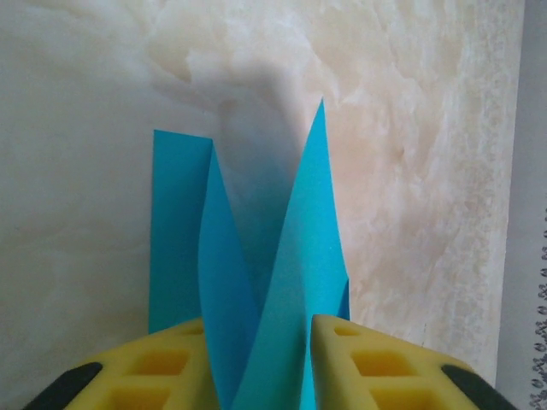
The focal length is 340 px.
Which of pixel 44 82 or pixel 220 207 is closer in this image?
pixel 44 82

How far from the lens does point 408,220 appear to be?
22.2cm

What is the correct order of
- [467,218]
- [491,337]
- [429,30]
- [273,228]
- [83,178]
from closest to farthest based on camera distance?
1. [83,178]
2. [273,228]
3. [429,30]
4. [467,218]
5. [491,337]

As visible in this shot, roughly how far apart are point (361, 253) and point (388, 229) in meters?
0.033

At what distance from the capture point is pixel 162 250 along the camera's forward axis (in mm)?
96

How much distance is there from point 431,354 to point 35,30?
10.8 centimetres

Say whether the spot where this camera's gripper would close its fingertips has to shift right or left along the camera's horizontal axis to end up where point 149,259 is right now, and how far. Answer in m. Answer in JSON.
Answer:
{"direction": "left", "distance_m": 0.034}

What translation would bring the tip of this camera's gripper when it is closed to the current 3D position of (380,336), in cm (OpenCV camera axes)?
(2.5, -0.5, -1.7)

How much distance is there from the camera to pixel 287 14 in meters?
0.126

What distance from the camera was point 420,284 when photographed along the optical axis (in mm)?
246

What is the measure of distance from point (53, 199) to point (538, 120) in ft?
2.111

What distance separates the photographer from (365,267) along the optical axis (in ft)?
0.601

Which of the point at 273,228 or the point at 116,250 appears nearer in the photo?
the point at 116,250

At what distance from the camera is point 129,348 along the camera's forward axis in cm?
7.1

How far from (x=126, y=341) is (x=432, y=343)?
26.8 cm

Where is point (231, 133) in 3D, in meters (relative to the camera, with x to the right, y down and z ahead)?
(-0.012, -0.024, 0.111)

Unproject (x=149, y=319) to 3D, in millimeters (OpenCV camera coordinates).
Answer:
(-34, 31, 95)

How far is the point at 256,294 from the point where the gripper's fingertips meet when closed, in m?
0.031

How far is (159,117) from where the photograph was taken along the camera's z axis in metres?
0.093

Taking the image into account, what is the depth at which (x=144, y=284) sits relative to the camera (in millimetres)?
93

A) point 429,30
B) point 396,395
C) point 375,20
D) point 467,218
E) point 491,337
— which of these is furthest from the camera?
point 491,337

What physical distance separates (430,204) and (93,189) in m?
0.234

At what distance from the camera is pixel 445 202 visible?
0.899 ft

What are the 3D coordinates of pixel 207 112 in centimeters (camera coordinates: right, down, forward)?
(-1.9, -3.0, 10.4)

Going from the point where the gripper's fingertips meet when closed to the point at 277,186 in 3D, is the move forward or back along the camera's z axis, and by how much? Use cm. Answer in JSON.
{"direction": "forward", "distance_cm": 3.5}

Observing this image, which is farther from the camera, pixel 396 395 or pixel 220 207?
pixel 220 207

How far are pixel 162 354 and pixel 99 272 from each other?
0.028 m
